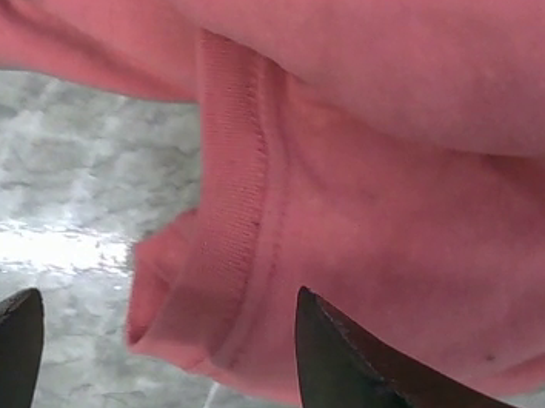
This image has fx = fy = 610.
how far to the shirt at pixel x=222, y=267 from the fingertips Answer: approximately 2.2 cm
